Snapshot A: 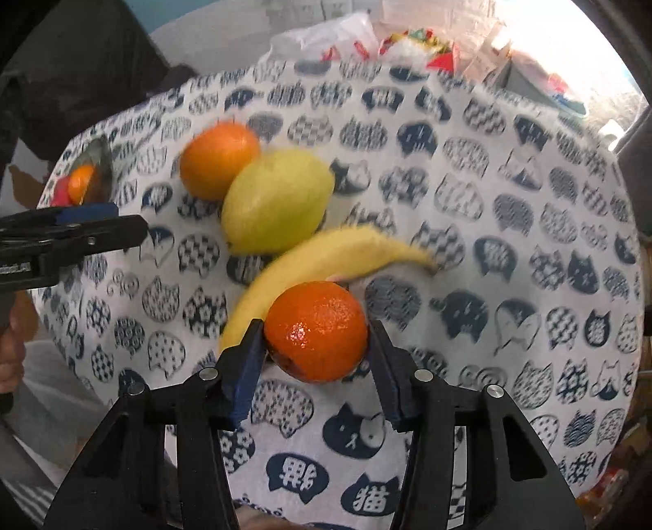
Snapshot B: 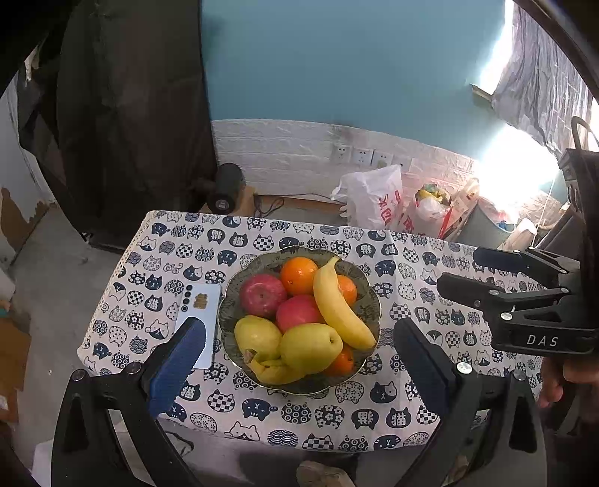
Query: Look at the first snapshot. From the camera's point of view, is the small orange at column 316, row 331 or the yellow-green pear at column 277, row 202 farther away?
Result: yellow-green pear
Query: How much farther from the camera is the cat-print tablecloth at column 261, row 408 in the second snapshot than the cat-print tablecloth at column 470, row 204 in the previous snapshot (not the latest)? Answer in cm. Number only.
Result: 9.2
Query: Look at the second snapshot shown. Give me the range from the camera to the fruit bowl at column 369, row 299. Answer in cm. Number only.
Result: 34.6
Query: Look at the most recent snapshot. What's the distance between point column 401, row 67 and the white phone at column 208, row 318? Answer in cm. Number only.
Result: 93.7
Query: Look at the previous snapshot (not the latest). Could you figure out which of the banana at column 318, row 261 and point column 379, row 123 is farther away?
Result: point column 379, row 123
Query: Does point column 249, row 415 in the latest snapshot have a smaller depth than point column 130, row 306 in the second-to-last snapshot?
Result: No
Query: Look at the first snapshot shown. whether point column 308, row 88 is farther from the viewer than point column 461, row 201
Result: Yes
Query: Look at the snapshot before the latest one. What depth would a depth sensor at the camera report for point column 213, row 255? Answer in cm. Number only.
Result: 18.8
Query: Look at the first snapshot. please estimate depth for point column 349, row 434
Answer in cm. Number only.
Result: 13.2
